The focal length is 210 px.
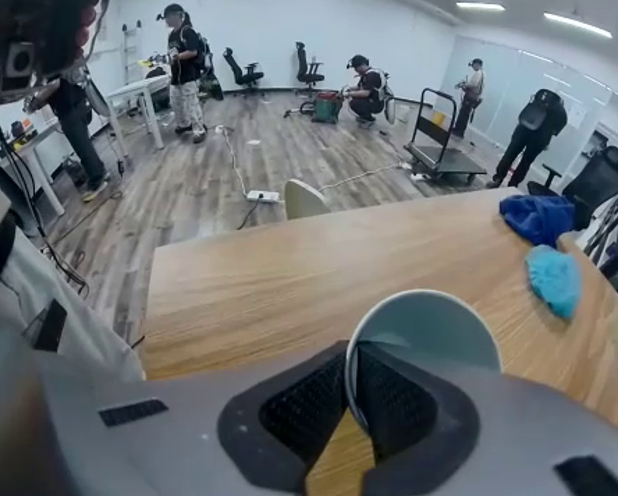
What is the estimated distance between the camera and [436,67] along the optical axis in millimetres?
4300

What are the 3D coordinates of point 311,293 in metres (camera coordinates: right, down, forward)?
(0.002, 0.048, 0.221)

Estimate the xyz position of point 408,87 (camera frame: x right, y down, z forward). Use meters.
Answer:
(2.767, -4.839, 4.786)

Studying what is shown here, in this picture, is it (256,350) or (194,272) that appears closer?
(256,350)

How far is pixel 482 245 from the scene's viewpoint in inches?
10.44

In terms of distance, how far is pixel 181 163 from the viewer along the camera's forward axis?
198.9cm

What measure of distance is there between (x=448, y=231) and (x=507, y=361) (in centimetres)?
20.6

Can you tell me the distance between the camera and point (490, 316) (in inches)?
7.34

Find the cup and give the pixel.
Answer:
(436, 326)

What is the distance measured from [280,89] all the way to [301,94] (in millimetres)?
584

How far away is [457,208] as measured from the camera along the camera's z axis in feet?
1.07

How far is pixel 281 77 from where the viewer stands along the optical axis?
4354mm

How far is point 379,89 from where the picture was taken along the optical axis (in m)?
2.50

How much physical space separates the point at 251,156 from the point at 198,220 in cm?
100.4

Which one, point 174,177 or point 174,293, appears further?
point 174,177

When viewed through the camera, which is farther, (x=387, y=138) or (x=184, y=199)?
(x=387, y=138)

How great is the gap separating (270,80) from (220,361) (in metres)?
6.01

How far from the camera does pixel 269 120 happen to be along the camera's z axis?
9.607ft
